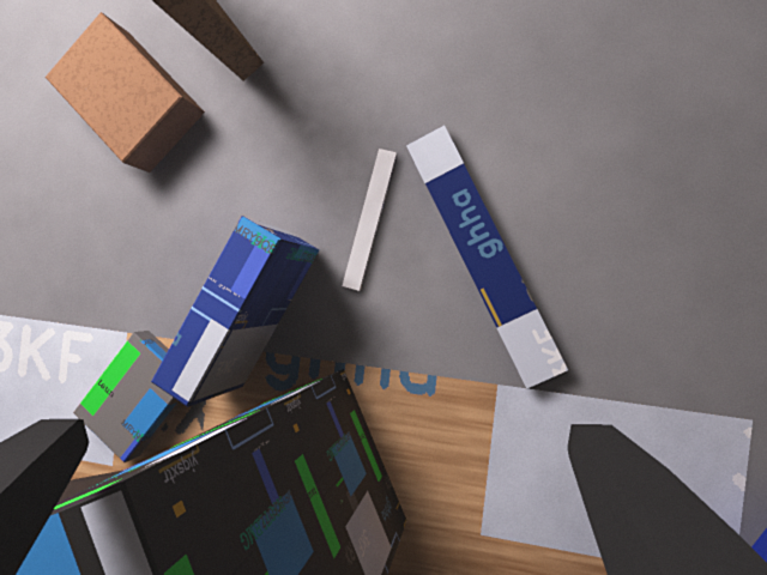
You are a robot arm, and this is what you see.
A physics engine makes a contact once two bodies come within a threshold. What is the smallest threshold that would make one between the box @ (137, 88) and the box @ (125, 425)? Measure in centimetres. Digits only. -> 8
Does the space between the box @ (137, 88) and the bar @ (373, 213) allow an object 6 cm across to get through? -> Yes
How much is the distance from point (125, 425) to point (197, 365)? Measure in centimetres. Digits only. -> 8
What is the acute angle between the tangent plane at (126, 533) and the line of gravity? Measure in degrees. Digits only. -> 90
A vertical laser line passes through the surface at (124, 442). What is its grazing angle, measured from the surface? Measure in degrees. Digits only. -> 90
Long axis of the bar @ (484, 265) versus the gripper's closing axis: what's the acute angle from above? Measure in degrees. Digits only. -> 64
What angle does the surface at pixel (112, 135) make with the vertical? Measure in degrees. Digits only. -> 90
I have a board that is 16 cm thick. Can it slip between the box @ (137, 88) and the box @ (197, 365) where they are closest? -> No
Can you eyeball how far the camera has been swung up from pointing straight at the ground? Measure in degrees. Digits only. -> 10
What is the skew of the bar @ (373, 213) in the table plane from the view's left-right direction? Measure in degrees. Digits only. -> 75
